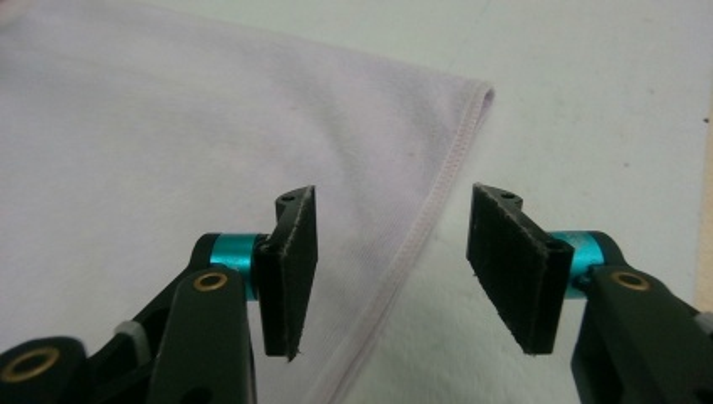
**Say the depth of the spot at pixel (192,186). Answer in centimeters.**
18.1 cm

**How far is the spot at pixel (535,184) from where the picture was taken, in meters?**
0.160 m

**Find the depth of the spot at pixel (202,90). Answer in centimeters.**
22.4 cm

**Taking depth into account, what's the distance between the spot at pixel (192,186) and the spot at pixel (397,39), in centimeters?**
15.1 cm

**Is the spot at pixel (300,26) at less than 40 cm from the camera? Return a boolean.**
True

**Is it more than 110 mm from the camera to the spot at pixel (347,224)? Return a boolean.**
True

